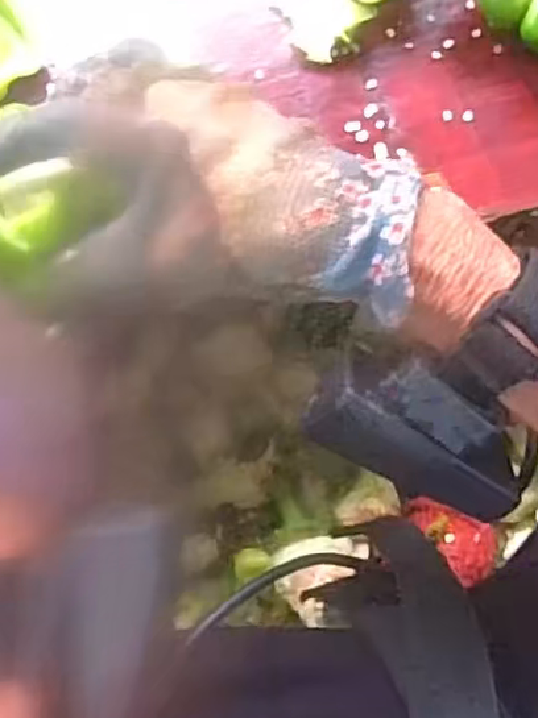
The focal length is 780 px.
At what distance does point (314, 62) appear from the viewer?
38.8 centimetres

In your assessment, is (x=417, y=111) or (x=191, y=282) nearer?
(x=191, y=282)

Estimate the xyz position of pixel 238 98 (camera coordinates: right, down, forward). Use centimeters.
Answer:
(-1.0, -8.6, 25.1)

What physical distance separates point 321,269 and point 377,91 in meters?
0.184

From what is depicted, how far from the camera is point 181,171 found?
0.238 m

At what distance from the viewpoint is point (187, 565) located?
1.533 ft

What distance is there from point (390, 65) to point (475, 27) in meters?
0.050

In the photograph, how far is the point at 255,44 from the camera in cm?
38.9

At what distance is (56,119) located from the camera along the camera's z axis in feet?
0.825

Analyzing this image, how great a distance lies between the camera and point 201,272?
0.811 feet

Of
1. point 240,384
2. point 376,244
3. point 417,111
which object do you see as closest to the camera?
point 376,244

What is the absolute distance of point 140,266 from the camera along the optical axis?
0.839ft

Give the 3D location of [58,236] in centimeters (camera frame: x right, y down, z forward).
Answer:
(-7.3, -4.3, 26.6)

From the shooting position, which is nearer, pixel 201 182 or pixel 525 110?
pixel 201 182

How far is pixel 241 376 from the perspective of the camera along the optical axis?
19.04 inches

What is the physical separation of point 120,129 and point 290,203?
0.059 metres

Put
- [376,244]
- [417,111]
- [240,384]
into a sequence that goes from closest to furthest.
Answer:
[376,244] → [417,111] → [240,384]

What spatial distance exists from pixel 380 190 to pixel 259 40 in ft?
0.621

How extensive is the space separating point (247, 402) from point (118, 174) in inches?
9.86

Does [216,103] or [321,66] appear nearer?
[216,103]

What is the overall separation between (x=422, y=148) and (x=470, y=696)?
24.1cm

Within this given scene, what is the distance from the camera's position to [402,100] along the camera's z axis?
38.8cm

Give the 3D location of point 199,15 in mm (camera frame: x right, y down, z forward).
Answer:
(-36, -180, 392)
